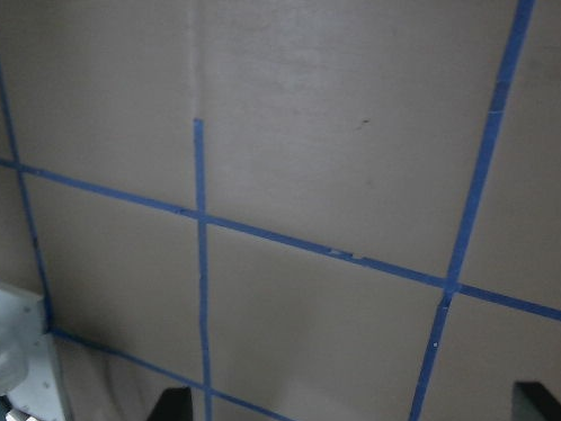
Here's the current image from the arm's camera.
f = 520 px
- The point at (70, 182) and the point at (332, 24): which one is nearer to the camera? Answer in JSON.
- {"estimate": "point at (332, 24)"}
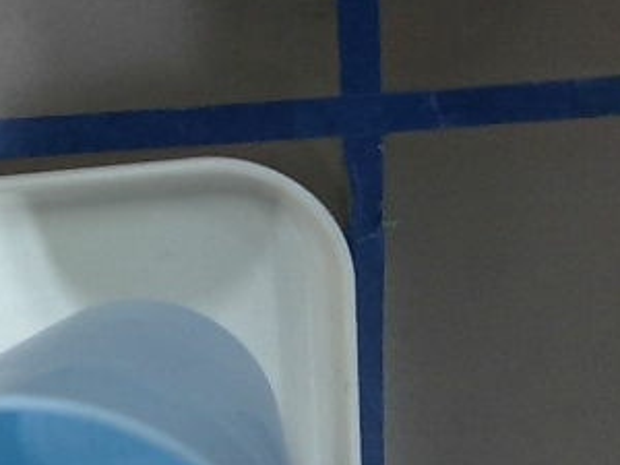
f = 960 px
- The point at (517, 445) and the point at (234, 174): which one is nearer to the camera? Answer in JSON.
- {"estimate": "point at (234, 174)"}
